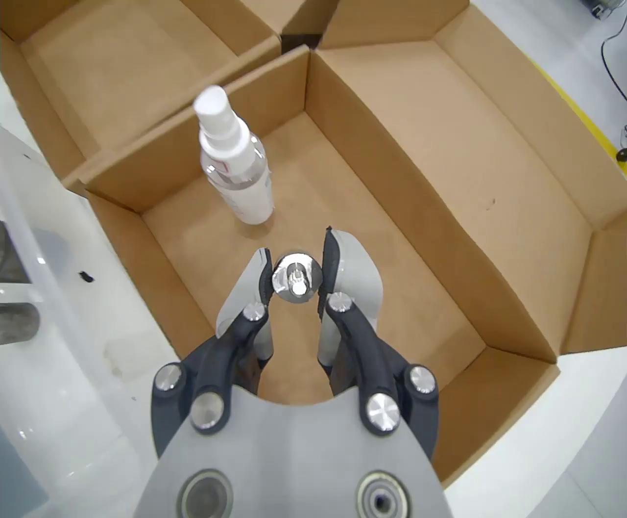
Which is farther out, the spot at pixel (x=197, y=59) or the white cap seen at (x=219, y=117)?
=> The spot at pixel (x=197, y=59)
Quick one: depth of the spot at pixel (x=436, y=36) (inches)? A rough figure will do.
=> Approx. 11 in
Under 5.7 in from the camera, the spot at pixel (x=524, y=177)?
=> No
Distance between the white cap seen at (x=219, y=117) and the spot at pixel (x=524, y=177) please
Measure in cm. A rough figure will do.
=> Approx. 30 cm
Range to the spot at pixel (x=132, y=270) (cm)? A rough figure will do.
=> Approx. 16 cm
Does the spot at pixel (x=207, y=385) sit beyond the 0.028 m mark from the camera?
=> Yes
